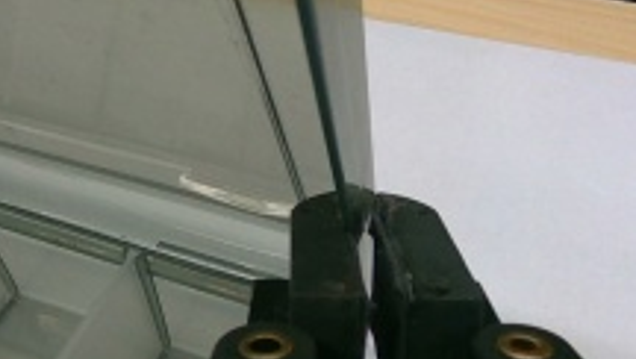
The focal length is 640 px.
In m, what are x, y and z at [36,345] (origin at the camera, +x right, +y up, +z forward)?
(-0.075, -0.045, 0.167)

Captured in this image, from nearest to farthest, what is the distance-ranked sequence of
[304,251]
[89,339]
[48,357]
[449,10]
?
[304,251], [89,339], [48,357], [449,10]

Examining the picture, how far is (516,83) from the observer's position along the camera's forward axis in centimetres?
24.8

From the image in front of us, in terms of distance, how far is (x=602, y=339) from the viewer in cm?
17.0

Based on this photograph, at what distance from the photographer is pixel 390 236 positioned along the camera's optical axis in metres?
0.092

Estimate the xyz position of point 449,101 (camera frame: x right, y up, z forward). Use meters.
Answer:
(0.049, 0.029, 0.241)

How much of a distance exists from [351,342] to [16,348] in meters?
0.126

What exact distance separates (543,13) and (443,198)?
0.164 meters

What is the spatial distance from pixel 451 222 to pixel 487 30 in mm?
147

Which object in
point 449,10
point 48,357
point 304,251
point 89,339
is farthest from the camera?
point 449,10

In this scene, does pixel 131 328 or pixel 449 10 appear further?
pixel 449 10

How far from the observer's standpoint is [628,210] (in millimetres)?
203

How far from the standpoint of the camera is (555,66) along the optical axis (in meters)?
0.255

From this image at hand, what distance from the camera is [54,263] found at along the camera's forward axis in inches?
6.16

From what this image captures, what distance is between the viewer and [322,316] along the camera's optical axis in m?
0.076

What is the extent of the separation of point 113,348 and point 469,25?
0.242 m

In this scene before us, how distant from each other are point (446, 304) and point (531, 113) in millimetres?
177

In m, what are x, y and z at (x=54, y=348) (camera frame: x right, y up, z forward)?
(-0.070, -0.045, 0.167)

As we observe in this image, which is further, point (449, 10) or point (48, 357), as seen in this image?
point (449, 10)

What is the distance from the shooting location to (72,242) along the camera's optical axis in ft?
0.478

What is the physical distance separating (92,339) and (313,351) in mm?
79

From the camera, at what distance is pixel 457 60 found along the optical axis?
0.259m

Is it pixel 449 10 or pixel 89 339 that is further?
pixel 449 10
